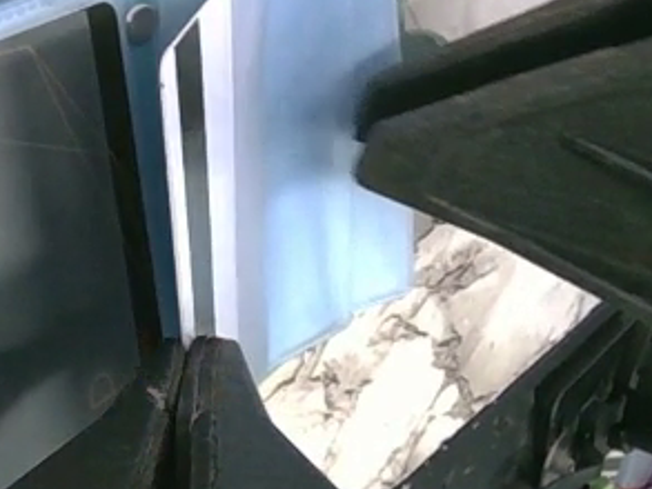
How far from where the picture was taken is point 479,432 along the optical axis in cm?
34.6

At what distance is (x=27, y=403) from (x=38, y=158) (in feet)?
0.13

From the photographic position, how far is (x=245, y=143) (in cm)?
17.9

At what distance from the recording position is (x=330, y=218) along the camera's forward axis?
0.676 ft

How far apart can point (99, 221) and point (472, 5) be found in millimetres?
141

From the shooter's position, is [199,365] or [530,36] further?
[530,36]

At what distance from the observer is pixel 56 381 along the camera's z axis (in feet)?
0.50

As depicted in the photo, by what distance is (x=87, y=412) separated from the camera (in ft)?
0.53

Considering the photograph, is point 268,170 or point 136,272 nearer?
point 136,272

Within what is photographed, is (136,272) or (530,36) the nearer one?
(136,272)

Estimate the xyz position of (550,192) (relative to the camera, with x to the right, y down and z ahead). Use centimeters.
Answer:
(4.0, -0.9, 17.9)

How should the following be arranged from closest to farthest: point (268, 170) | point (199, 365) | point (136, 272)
1. point (199, 365)
2. point (136, 272)
3. point (268, 170)

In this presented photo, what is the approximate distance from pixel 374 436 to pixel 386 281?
6.6cm

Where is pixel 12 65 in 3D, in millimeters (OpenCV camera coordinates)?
(-44, -25, 132)

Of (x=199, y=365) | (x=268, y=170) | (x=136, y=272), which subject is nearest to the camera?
(x=199, y=365)

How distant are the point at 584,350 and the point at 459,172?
0.827 feet

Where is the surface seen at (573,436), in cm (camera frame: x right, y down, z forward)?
(10.0, 7.9, 40.8)

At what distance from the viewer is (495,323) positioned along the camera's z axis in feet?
1.08

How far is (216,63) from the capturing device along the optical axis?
16.4 centimetres

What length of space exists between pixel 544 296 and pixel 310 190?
0.610ft

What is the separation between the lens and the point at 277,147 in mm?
187

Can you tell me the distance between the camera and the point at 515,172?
17.7 cm
